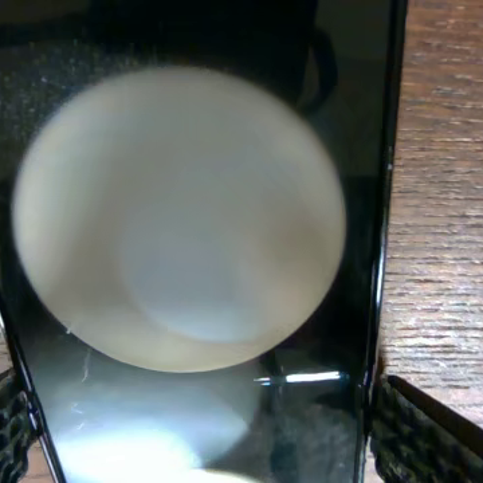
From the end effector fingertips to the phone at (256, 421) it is 1.4 centimeters.
